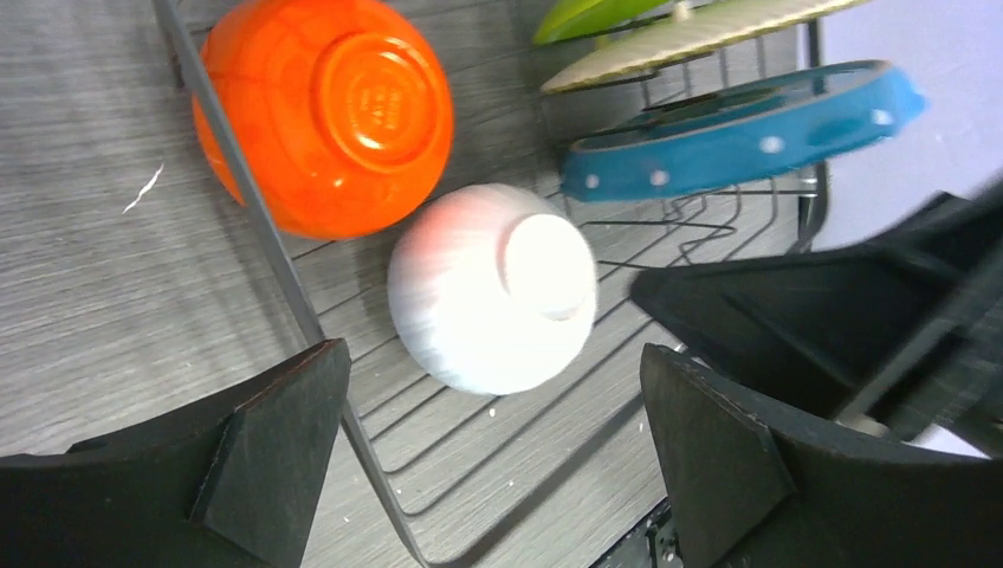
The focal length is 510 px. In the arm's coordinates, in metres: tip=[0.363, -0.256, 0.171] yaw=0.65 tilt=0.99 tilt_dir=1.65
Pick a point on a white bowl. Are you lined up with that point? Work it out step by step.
White bowl: pixel (492, 265)
Spot straight below the gripper: (308, 300)
Error right in the image ~ 0.054 m
Error up in the image ~ 0.019 m
Image right, in the arm's axes = (cos(yaw), sin(yaw)) = (cos(0.65), sin(0.65)) = (0.796, 0.605)
Image up, in the arm's axes = (-sin(yaw), cos(yaw)) = (-0.605, 0.796)
Move = error right * image right + error up * image up = 0.054 * (0.796, 0.605) + 0.019 * (-0.605, 0.796) = (0.031, 0.048) m
Goal = tip + move = (0.363, -0.256) + (0.031, 0.048) = (0.394, -0.208) m
Length of the move = sqrt(0.031**2 + 0.048**2) = 0.057 m
Lined up (within 0.02 m)? 0.057 >= 0.02, so no
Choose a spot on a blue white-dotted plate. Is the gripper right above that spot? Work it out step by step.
Blue white-dotted plate: pixel (729, 136)
Spot straight below the gripper: (308, 300)
Error right in the image ~ 0.135 m
Error up in the image ~ 0.077 m
Image right, in the arm's axes = (cos(yaw), sin(yaw)) = (cos(0.65), sin(0.65)) = (0.796, 0.605)
Image up, in the arm's axes = (-sin(yaw), cos(yaw)) = (-0.605, 0.796)
Move = error right * image right + error up * image up = 0.135 * (0.796, 0.605) + 0.077 * (-0.605, 0.796) = (0.061, 0.143) m
Goal = tip + move = (0.363, -0.256) + (0.061, 0.143) = (0.424, -0.113) m
Length of the move = sqrt(0.061**2 + 0.143**2) = 0.155 m
Lined up (within 0.02 m)? 0.155 >= 0.02, so no
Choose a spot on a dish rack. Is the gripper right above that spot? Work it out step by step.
Dish rack: pixel (701, 219)
Spot straight below the gripper: (308, 300)
Error right in the image ~ 0.384 m
Error up in the image ~ 0.052 m
Image right, in the arm's axes = (cos(yaw), sin(yaw)) = (cos(0.65), sin(0.65)) = (0.796, 0.605)
Image up, in the arm's axes = (-sin(yaw), cos(yaw)) = (-0.605, 0.796)
Move = error right * image right + error up * image up = 0.384 * (0.796, 0.605) + 0.052 * (-0.605, 0.796) = (0.274, 0.274) m
Goal = tip + move = (0.363, -0.256) + (0.274, 0.274) = (0.637, 0.018) m
Length of the move = sqrt(0.274**2 + 0.274**2) = 0.387 m
Lined up (within 0.02 m)? 0.387 >= 0.02, so no
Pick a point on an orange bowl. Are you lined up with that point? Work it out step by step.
Orange bowl: pixel (325, 71)
Spot straight below the gripper: (308, 300)
Error right in the image ~ -0.020 m (as if seen from straight overhead; perspective puts the point's pixel right of the landing spot)
Error up in the image ~ 0.091 m
Image right, in the arm's axes = (cos(yaw), sin(yaw)) = (cos(0.65), sin(0.65)) = (0.796, 0.605)
Image up, in the arm's axes = (-sin(yaw), cos(yaw)) = (-0.605, 0.796)
Move = error right * image right + error up * image up = -0.020 * (0.796, 0.605) + 0.091 * (-0.605, 0.796) = (-0.071, 0.060) m
Goal = tip + move = (0.363, -0.256) + (-0.071, 0.060) = (0.292, -0.196) m
Length of the move = sqrt((-0.071)**2 + 0.060**2) = 0.093 m
Lined up (within 0.02 m)? 0.093 >= 0.02, so no
